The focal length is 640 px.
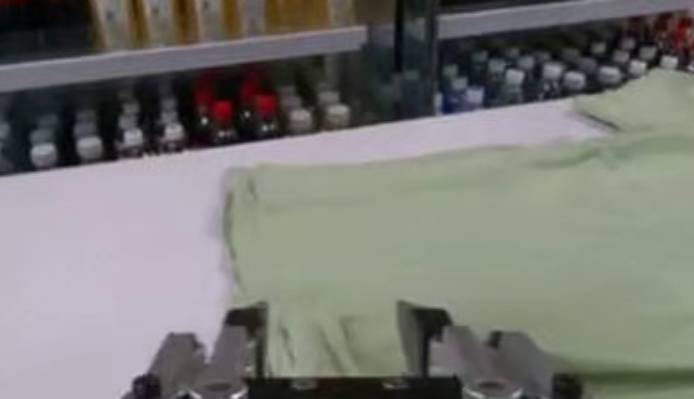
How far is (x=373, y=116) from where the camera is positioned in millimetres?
1091

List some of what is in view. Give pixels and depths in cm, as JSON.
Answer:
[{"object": "shirt", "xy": [608, 245], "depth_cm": 40.6}]

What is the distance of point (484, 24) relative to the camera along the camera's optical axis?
112.2cm

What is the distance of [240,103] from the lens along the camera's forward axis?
110.4 centimetres

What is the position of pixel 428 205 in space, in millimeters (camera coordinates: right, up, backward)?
(55, -4, -444)

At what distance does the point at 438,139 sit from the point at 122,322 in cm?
30.1

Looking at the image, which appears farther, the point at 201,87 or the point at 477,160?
the point at 201,87

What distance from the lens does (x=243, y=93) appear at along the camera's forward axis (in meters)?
1.11

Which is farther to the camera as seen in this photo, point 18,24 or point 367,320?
point 18,24

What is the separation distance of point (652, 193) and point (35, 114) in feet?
3.34

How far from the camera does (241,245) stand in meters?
0.40

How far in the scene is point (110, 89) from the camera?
3.814 feet

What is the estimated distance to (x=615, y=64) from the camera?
1336 millimetres

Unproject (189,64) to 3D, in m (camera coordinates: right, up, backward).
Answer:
(-0.251, 0.214, -0.985)

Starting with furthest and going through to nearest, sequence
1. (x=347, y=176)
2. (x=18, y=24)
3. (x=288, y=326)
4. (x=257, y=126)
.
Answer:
1. (x=257, y=126)
2. (x=18, y=24)
3. (x=347, y=176)
4. (x=288, y=326)

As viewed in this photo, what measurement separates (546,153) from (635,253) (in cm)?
12.5

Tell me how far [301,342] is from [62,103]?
3.250 ft

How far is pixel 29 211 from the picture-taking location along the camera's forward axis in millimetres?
433
